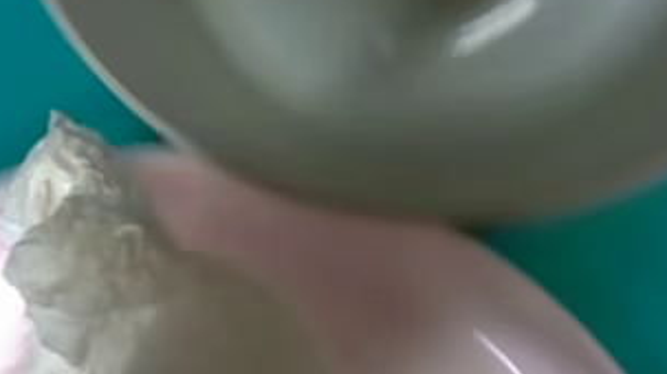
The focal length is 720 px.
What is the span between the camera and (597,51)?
122mm

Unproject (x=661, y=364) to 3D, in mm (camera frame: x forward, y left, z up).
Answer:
(133, -60, -33)

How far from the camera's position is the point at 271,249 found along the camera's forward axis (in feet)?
0.418

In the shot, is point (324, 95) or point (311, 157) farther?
point (324, 95)

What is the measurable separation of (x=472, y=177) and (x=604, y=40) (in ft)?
0.130

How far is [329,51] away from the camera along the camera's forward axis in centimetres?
13.7

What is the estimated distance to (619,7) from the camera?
0.406 ft

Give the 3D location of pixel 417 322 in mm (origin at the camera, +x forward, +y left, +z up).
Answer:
(127, -15, -24)

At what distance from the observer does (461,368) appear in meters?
0.127

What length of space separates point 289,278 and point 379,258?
0.017 m

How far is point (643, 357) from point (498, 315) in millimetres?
33

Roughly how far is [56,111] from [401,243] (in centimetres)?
7.6

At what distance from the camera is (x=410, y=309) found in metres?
0.127

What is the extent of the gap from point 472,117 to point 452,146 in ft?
0.038

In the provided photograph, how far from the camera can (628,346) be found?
0.133 meters

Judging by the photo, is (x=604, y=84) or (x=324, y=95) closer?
(x=604, y=84)

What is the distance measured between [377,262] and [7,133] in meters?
0.083

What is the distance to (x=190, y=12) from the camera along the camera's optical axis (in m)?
0.130

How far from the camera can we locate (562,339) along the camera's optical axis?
0.119 meters

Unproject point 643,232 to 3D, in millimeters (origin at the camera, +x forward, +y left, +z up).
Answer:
(133, -56, -8)
